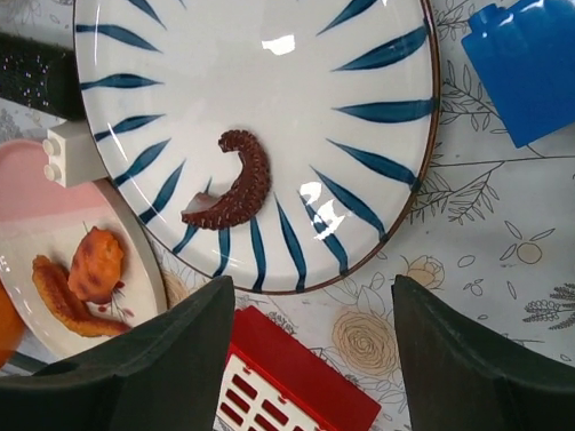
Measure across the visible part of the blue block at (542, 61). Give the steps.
True span: about 3.8 cm
Opposite edges: (513, 6), (573, 121)
Span in pixels = sqrt((573 - 513)^2 + (121 - 6)^2) = 130 px
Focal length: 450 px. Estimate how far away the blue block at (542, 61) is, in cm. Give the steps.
Distance from the camera = focal length * true span / span in pixels = 450 * 3.8 / 130 = 13.2 cm
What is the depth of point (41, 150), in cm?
30.7
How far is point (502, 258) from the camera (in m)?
0.19
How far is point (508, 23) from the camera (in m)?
0.13
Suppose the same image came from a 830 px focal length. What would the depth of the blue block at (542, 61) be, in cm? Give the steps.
Distance from the camera = focal length * true span / span in pixels = 830 * 3.8 / 130 = 24.3 cm
